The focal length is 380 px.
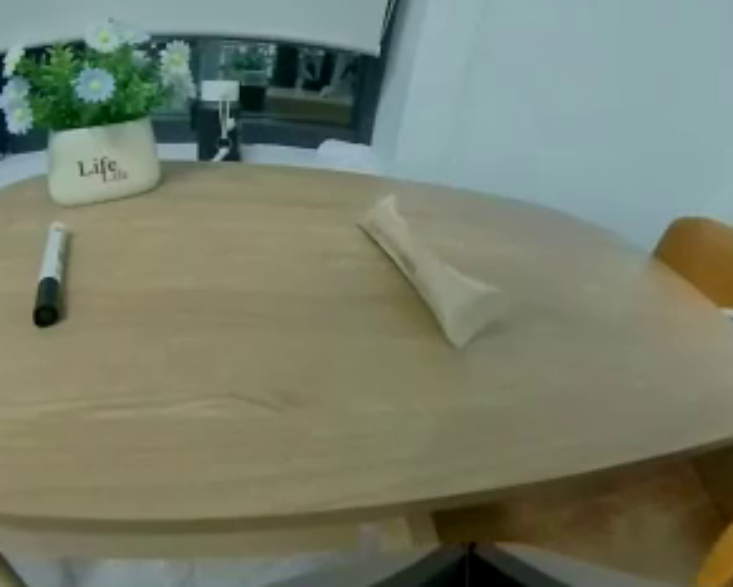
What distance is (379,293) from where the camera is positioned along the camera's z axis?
0.291m

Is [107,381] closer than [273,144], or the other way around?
[107,381]

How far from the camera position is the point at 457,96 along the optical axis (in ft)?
2.072

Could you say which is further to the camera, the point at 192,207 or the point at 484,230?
the point at 484,230

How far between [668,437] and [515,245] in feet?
0.921

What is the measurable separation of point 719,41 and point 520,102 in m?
0.524

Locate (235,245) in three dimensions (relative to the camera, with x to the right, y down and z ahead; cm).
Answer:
(-11.2, -4.2, 33.2)

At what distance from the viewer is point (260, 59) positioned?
1.222 metres

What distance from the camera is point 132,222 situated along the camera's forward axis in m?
0.353

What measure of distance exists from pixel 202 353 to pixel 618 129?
84.8 centimetres

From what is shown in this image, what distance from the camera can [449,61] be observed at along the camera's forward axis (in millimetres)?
599

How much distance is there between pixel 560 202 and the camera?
749 millimetres

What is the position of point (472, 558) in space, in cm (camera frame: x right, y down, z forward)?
(2.6, 7.1, 8.4)

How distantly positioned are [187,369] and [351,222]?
0.243 m

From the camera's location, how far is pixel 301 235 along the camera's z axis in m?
0.363

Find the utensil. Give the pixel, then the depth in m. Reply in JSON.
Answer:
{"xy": [437, 278], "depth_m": 0.265}

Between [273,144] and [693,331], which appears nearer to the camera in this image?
[693,331]

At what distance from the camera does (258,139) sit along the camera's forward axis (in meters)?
0.910

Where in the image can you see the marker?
(44,278)
